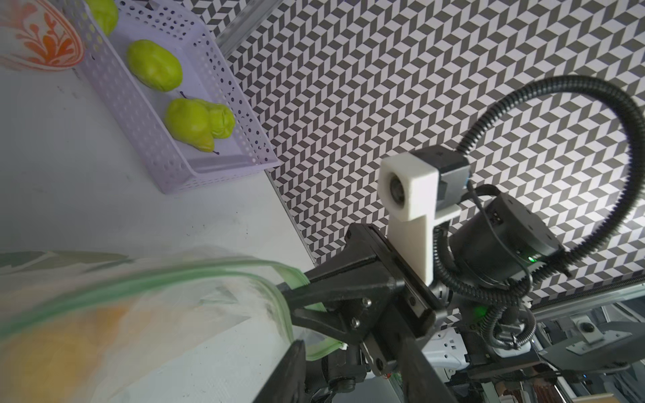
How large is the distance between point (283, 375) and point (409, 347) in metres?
0.047

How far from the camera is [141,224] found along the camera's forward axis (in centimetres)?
32.5

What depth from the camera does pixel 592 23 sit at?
448 mm

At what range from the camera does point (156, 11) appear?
41.8 centimetres

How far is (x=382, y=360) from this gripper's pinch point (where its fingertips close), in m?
0.088

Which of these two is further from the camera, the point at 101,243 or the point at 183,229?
the point at 183,229

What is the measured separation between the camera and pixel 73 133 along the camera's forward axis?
293 mm

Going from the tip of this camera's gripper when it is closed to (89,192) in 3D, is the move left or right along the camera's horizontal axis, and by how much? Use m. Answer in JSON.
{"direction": "left", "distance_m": 0.321}

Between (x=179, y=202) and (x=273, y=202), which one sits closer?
(x=179, y=202)

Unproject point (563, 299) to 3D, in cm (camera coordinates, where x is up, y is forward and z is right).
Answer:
(-19.3, 56.0, 55.3)

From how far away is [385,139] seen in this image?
1.935ft

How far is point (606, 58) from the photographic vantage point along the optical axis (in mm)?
455

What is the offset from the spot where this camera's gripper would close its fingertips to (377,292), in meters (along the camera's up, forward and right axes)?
(0.001, 0.059, 0.025)

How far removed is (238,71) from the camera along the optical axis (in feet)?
2.053

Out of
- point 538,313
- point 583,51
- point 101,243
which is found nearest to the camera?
point 101,243

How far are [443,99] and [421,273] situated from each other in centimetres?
51.5

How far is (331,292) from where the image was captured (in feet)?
0.496

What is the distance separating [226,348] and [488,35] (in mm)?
766

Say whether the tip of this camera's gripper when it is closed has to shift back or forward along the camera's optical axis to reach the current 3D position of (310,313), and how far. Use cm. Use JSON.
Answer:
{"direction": "forward", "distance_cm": 7.0}

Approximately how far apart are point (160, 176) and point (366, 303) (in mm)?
370

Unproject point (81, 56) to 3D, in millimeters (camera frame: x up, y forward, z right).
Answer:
(200, 304, -349)

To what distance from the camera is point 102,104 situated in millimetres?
330

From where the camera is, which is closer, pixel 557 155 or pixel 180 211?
pixel 180 211

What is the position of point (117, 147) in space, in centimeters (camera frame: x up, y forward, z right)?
(9.3, 33.1, -32.8)

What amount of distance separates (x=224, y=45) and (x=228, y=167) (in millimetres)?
339

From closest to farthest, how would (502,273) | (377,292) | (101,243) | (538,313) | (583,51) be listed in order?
(377,292) < (502,273) < (101,243) < (583,51) < (538,313)

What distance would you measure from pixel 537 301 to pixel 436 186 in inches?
26.56
